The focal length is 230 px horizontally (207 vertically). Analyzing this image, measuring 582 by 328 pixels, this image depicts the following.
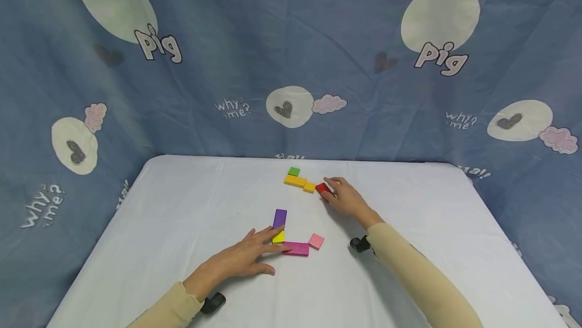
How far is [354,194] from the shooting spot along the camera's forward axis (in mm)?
556

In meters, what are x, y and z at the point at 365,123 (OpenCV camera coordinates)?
(0.214, -0.128, 0.659)

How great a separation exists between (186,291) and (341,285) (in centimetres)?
30.5

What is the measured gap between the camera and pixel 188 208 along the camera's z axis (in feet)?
1.96

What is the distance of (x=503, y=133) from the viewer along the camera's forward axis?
61.0cm

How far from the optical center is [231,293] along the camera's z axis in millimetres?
470

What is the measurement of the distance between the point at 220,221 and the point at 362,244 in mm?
342

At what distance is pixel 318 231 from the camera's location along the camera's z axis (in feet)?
1.86

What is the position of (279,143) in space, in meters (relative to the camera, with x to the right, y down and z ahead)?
(-0.035, -0.068, 0.698)

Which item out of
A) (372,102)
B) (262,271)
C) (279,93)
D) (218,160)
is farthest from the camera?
(218,160)

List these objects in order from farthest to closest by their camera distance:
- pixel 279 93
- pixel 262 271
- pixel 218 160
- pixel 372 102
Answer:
pixel 218 160, pixel 372 102, pixel 279 93, pixel 262 271

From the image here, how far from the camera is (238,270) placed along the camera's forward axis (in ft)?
1.44

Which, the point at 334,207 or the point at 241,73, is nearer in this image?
the point at 241,73

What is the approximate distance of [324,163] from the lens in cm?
73.9

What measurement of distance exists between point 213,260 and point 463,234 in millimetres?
600

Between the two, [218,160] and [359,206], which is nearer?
[359,206]

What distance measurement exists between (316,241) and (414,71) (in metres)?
0.51

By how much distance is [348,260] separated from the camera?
529mm

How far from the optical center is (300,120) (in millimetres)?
629

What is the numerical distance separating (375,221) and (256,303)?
0.30 meters

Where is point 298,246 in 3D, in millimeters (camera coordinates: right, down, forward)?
(18, 213, 540)

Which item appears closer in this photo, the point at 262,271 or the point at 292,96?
the point at 262,271

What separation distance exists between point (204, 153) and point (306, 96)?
38.1 cm
